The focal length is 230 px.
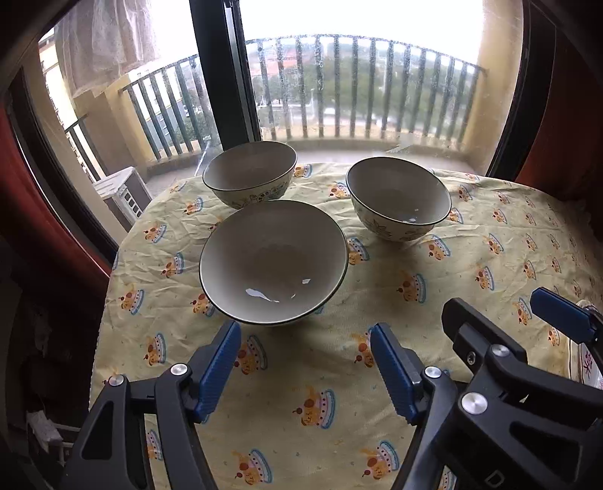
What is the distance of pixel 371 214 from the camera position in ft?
0.724

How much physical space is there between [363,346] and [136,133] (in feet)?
8.410

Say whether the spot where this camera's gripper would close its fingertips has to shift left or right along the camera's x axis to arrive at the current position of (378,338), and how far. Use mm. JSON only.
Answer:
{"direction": "right", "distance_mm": 35}

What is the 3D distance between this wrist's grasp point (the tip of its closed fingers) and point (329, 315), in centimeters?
10.5

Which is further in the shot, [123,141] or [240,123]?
[123,141]

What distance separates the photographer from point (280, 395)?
7.37 inches

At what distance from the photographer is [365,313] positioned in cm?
22.8

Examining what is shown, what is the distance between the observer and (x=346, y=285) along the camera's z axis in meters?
0.248

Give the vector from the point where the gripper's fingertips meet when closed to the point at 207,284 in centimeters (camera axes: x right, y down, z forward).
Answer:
(-7.9, -1.8, 4.9)

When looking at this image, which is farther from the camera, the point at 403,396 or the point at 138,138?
the point at 138,138

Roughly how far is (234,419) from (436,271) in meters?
0.277

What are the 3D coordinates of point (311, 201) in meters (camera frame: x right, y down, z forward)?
(0.011, -0.090, 0.329)

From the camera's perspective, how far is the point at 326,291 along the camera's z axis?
17.9cm

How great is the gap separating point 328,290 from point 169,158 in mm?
2500

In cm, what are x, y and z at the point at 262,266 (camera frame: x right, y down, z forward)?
(-4.2, 0.3, 23.1)

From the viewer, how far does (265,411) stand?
0.178m

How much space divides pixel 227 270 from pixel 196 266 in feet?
0.314

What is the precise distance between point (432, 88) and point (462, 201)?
327 mm

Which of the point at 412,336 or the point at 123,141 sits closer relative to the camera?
the point at 412,336

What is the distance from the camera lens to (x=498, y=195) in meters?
0.333

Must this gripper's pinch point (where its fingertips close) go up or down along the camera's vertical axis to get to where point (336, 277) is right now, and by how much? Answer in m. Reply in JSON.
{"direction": "up", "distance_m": 0.024}

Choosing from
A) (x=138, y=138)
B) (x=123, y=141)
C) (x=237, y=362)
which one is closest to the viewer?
(x=237, y=362)

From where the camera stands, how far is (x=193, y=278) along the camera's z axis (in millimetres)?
263

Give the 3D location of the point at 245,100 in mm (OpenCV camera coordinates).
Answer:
(-130, -366, 413)

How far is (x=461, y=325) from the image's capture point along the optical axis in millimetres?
82

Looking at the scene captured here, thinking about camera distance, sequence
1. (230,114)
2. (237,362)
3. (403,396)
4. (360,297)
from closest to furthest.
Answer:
(403,396)
(237,362)
(360,297)
(230,114)

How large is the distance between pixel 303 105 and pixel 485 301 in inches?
21.03
